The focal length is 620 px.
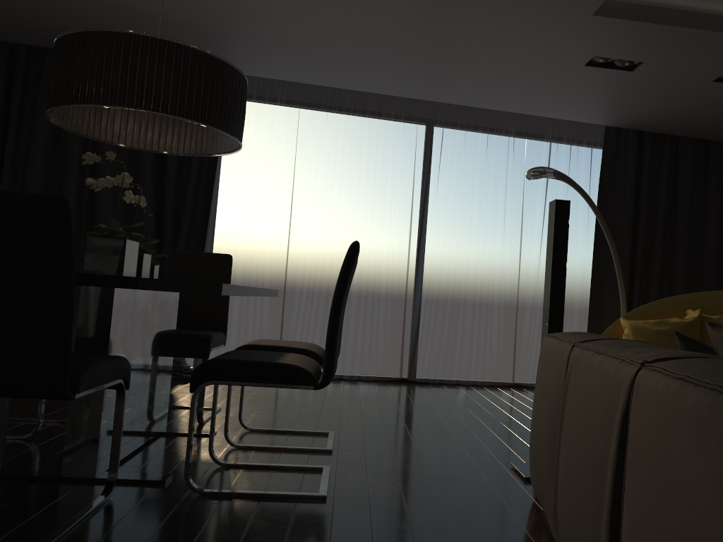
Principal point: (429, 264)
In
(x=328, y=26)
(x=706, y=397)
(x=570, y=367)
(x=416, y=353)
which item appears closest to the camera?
(x=706, y=397)

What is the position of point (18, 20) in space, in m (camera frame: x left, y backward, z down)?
(2.87, -4.33, -1.70)

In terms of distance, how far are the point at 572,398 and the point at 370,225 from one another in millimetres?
4220

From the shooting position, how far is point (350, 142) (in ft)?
18.8

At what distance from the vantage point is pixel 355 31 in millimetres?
4102

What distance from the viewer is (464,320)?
5901 mm

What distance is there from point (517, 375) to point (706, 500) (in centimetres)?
526

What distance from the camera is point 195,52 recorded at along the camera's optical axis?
8.32ft

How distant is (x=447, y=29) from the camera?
157 inches

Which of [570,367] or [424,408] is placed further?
[424,408]

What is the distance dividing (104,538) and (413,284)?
4.14 m

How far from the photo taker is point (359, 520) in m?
2.09

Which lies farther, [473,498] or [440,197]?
[440,197]

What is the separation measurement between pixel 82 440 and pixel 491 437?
6.97ft

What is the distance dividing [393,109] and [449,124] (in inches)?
21.7

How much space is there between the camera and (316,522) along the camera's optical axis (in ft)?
6.69

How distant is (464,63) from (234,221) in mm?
2447

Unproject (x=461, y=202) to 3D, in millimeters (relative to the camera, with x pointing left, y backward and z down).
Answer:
(-303, -5946, -600)

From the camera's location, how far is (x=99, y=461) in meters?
2.32

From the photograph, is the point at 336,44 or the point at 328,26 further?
the point at 336,44

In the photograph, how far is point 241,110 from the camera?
2800 millimetres

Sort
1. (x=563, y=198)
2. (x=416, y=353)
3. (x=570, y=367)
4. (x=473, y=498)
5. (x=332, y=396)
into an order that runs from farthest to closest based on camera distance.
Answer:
(x=563, y=198), (x=416, y=353), (x=332, y=396), (x=473, y=498), (x=570, y=367)

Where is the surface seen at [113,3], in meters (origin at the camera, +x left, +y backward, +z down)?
(2.01, -3.94, -1.66)
